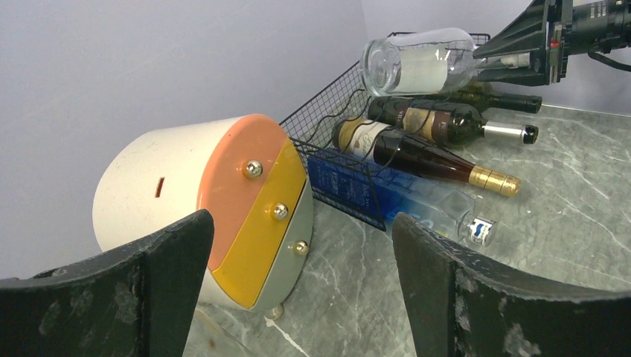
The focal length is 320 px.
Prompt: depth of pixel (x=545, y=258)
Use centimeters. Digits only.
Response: 40.0

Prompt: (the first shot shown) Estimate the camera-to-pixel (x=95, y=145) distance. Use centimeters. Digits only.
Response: 49.5

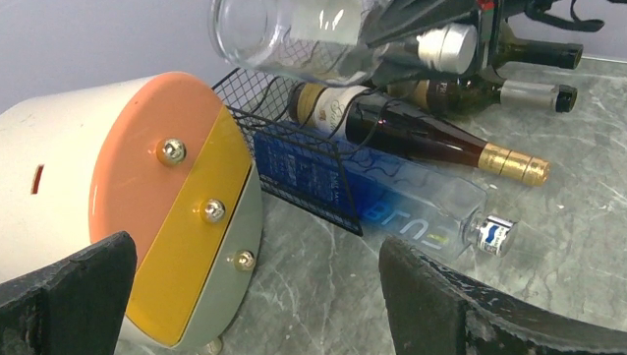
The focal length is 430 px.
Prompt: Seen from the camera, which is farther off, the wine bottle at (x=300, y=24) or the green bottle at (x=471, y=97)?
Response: green bottle

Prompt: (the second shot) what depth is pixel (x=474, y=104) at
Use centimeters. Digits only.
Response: 52.8

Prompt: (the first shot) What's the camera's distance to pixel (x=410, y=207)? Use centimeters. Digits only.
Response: 45.6

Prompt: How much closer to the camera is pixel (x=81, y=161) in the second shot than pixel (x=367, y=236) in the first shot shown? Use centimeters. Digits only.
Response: 22.8

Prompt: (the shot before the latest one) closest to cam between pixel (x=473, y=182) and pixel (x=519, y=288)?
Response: pixel (x=519, y=288)

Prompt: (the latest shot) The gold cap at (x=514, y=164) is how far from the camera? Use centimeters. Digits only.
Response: 45.2

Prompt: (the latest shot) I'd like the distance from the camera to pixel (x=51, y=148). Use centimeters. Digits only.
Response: 29.5

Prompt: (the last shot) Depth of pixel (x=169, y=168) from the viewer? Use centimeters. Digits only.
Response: 33.1

